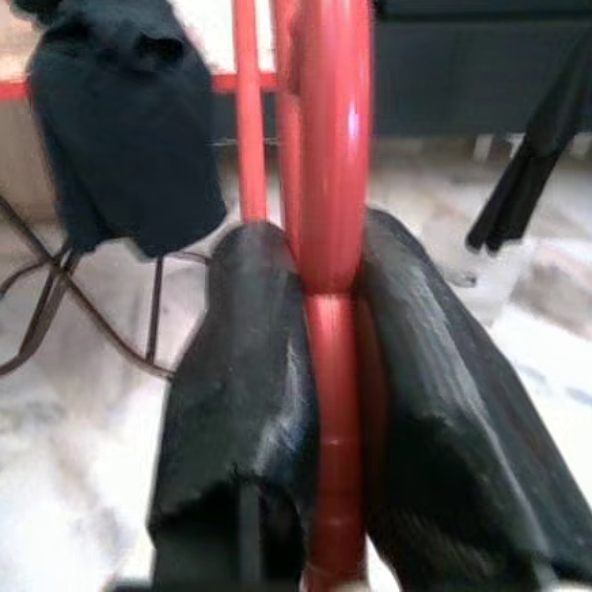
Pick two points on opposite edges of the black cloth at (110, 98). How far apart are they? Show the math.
Actual size ≈ 16.6 cm
Edge pixels: (37, 114), (210, 78)
Size in the image = √((210 - 37)² + (114 - 78)²) = 177 px
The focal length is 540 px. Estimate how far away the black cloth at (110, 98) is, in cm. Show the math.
Depth = focal length · actual size / size in the image = 540 · 16.6 / 177 = 50.6 cm
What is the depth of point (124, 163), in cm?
51.9
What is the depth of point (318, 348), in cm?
7.2
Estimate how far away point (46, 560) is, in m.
0.831
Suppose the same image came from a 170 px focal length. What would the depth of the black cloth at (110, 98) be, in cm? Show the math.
Depth = focal length · actual size / size in the image = 170 · 16.6 / 177 = 15.9 cm
